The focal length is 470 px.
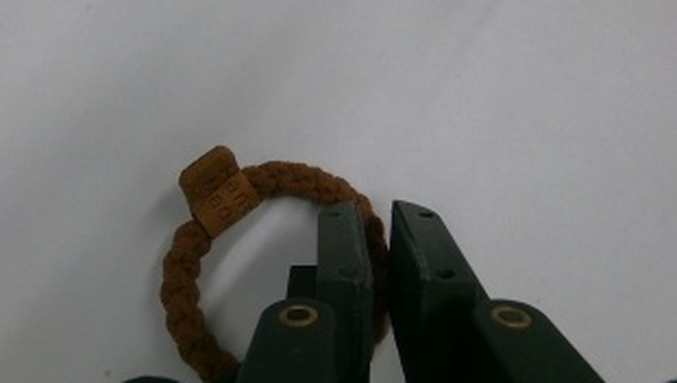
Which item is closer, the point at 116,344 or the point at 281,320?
the point at 281,320

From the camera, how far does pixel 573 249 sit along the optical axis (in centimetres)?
12.5

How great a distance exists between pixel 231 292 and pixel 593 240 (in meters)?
0.095

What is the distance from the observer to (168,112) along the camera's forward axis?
124mm

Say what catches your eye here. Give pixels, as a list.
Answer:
- hair tie (199, 277)

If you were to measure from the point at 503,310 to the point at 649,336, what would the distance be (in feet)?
0.250

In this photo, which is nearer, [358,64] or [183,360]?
[183,360]

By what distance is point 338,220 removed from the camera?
0.092 metres

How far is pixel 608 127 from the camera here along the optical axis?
0.137 meters

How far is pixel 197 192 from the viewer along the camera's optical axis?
0.089m

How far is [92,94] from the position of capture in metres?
0.123

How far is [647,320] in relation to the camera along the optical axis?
121mm

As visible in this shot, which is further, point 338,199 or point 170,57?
point 170,57

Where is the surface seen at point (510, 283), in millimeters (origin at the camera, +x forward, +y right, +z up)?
(120, 44, -24)

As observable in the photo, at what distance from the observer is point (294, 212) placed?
0.361 ft

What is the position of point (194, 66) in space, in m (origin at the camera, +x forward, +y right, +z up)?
(0.128, -0.039, 0.034)

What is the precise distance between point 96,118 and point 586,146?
0.133 metres

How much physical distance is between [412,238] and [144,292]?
0.066 meters
